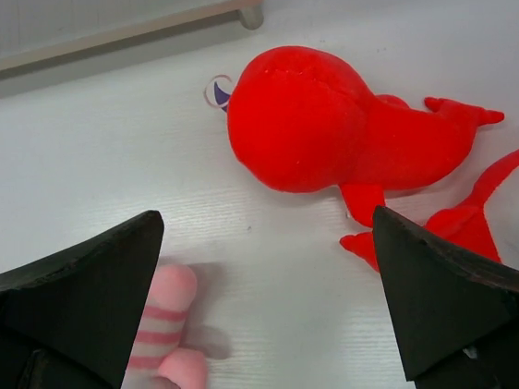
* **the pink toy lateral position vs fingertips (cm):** 9.0 left
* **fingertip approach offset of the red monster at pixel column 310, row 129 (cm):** 10.4
